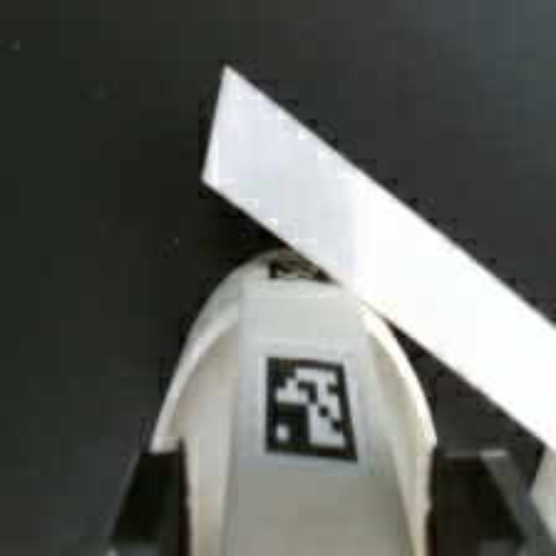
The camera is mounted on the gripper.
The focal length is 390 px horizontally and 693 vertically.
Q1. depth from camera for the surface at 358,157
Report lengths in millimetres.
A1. Approx. 150 millimetres

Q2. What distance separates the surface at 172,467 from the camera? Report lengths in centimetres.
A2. Approx. 7.9 centimetres

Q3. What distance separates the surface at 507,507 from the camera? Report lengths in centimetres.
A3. Approx. 7.2 centimetres

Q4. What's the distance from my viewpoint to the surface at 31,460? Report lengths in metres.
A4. Approx. 0.156 metres

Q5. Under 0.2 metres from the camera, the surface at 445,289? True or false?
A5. True

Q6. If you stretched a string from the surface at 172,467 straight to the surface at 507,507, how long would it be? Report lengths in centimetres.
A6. Approx. 6.4 centimetres

